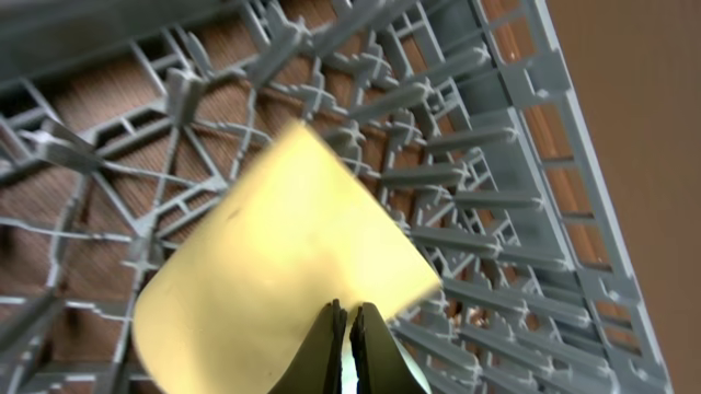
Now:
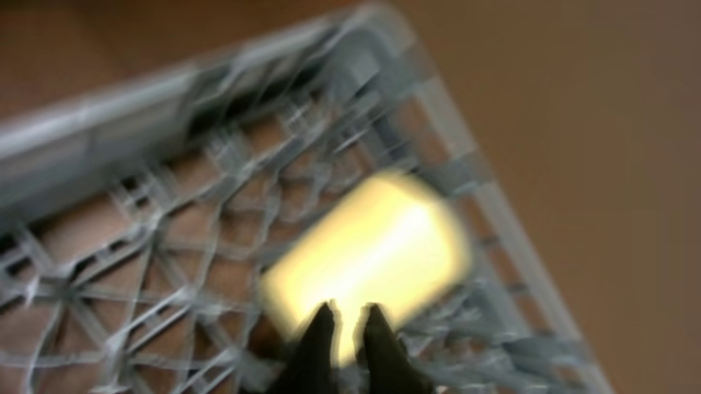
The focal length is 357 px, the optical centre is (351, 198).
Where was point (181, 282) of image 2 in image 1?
[210, 172]
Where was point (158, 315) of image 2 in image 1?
[185, 205]
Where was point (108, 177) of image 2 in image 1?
[131, 37]
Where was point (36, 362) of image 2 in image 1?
[62, 231]
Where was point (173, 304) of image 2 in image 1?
[203, 193]
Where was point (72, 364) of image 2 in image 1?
[101, 239]
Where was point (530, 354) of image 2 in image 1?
[567, 286]
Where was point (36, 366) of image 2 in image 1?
[63, 234]
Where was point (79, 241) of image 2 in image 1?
[101, 110]
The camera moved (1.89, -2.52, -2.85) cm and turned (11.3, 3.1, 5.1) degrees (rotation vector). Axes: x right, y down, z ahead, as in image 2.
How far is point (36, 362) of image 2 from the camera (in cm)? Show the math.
In image 1: (62, 231)
Lens distortion: small
With the camera's turn undone = (62, 231) rotated by (-11.3, -3.1, -5.1) degrees = (21, 337)
Parallax in y = 337 − 362 = -25 px
Pixels from centre = 337 − 198 = 139 px
Depth = (focal length × move down − pixels from centre × move ahead) ÷ parallax = (357 × (-2.52) − 139 × (-2.85)) ÷ (-25) = (-899.64 − (-396.15)) ÷ (-25) = -503.49 ÷ (-25) = 20.1 cm
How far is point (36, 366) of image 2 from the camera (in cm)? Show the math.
In image 1: (63, 234)
Lens distortion: small
With the camera's turn undone = (63, 234) rotated by (-11.3, -3.1, -5.1) degrees = (22, 341)
Parallax in y = 341 − 366 = -25 px
Pixels from centre = 341 − 198 = 143 px
Depth = (focal length × move down − pixels from centre × move ahead) ÷ parallax = (357 × (-2.52) − 143 × (-2.85)) ÷ (-25) = (-899.64 − (-407.55)) ÷ (-25) = -492.09 ÷ (-25) = 19.7 cm
